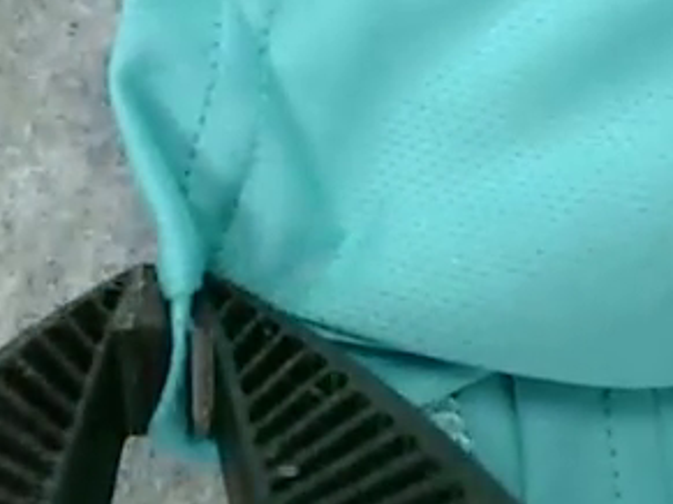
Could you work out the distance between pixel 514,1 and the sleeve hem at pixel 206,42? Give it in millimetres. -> 36
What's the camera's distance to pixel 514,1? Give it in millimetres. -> 123
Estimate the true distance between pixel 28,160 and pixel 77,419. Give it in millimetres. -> 42
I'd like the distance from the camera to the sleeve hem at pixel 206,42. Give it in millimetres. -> 124
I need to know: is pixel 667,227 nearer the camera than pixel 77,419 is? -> Nope
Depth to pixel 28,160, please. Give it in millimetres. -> 131
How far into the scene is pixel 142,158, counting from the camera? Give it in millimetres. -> 124
